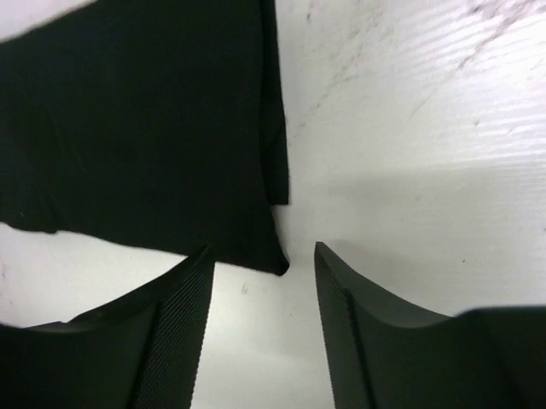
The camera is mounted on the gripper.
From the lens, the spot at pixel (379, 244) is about 16 cm away.
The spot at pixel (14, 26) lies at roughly 27 cm from the camera.
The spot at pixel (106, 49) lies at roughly 22 cm from the camera.
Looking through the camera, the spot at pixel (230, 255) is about 21 cm away.
